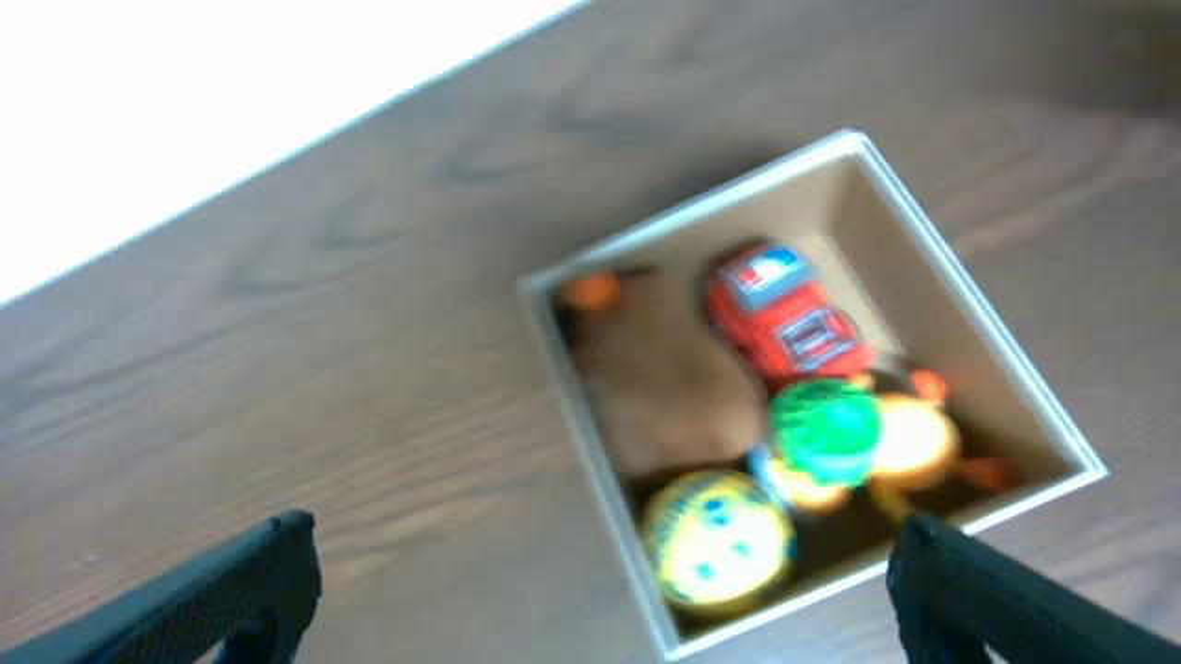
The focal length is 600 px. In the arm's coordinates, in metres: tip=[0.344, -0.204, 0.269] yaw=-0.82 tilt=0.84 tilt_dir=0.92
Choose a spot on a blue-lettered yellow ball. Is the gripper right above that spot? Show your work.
Blue-lettered yellow ball: at (715, 528)
Spot straight below the gripper: (665, 558)
Gap right in the image ≈ 0.022 m
Gap up in the image ≈ 0.011 m
Image right, in the arm's axes = (cos(yaw), sin(yaw)) = (cos(-0.82), sin(-0.82)) = (0.682, -0.731)
Image up, in the arm's axes = (-sin(yaw), cos(yaw)) = (0.731, 0.682)
Move = gap right * image right + gap up * image up = 0.022 * (0.682, -0.731) + 0.011 * (0.731, 0.682) = (0.023, -0.009) m
Goal = tip + move = (0.344, -0.204) + (0.023, -0.009) = (0.367, -0.213) m
Length of the move = sqrt(0.023^2 + (-0.009)^2) = 0.025 m
Lined up (within 0.02 m)? 0.025 >= 0.02, so no
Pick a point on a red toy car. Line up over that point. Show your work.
Red toy car: at (777, 320)
Spot straight below the gripper: (665, 558)
Gap right in the image ≈ 0.059 m
Gap up in the image ≈ 0.115 m
Image right, in the arm's axes = (cos(yaw), sin(yaw)) = (cos(-0.82), sin(-0.82)) = (0.682, -0.731)
Image up, in the arm's axes = (-sin(yaw), cos(yaw)) = (0.731, 0.682)
Move = gap right * image right + gap up * image up = 0.059 * (0.682, -0.731) + 0.115 * (0.731, 0.682) = (0.124, 0.035) m
Goal = tip + move = (0.344, -0.204) + (0.124, 0.035) = (0.468, -0.169) m
Length of the move = sqrt(0.124^2 + 0.035^2) = 0.129 m
Lined up already (within 0.02 m)? 0.129 >= 0.02, so no
